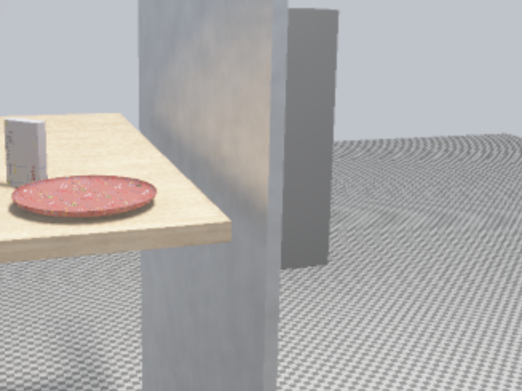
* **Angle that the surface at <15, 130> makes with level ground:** 89 degrees
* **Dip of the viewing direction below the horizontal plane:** 15 degrees
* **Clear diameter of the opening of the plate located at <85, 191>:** 185 millimeters
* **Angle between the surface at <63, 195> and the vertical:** 89 degrees
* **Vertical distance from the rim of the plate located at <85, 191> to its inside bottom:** 13 millimeters
